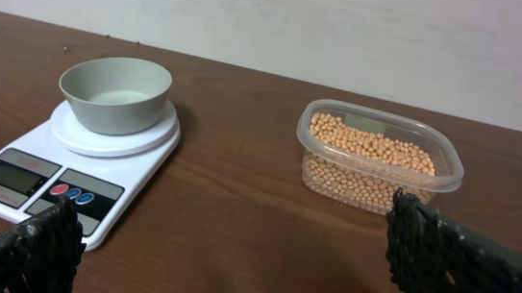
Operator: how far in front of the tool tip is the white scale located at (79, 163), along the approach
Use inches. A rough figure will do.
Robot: 8 inches
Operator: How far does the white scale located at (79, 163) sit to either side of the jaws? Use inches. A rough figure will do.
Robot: 6 inches left
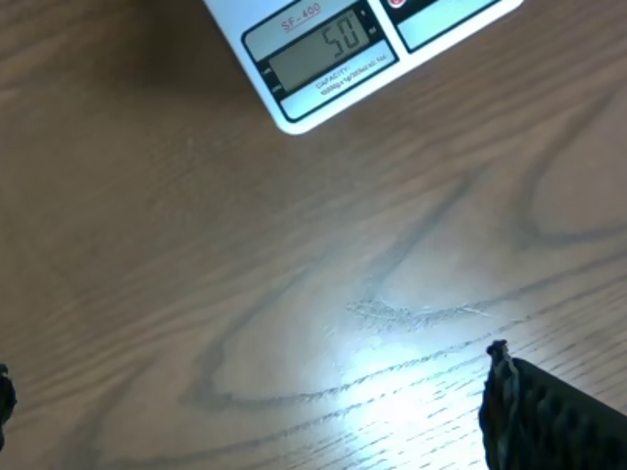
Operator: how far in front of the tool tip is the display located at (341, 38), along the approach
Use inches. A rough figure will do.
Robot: 8 inches
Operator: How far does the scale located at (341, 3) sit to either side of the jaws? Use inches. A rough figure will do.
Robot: 2 inches right
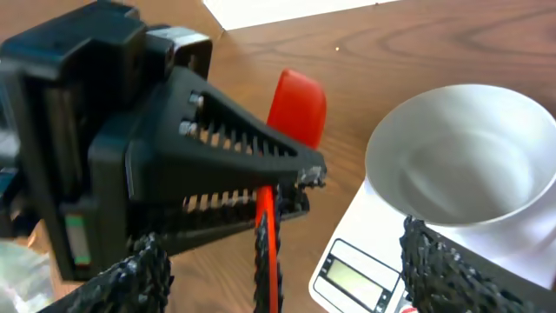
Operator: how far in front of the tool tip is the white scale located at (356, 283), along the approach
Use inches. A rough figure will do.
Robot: 4 inches
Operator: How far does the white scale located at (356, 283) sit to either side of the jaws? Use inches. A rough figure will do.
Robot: 3 inches right
